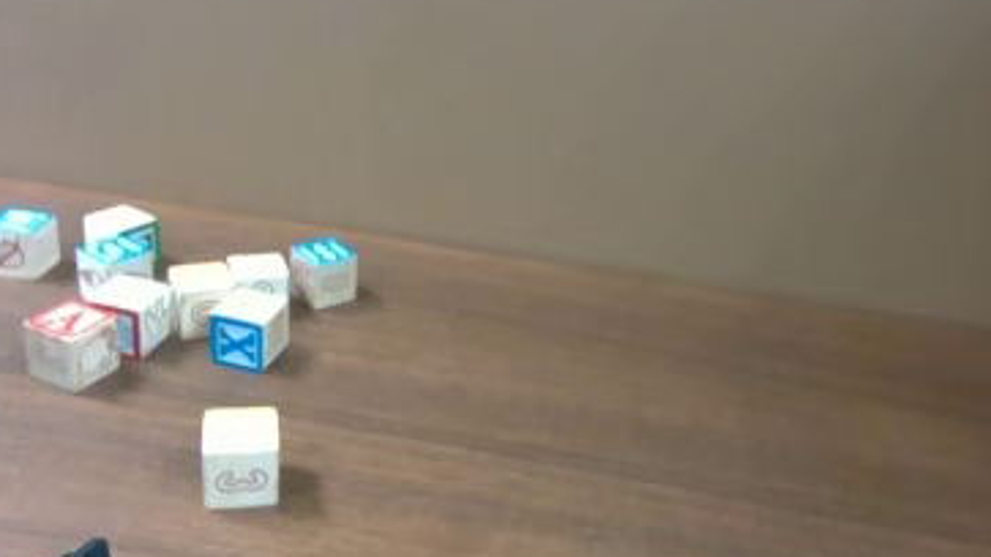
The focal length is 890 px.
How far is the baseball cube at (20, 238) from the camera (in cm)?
51.6
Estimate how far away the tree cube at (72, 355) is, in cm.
43.5
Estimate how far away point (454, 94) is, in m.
0.60
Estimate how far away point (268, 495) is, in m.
0.37
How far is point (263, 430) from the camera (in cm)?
36.9
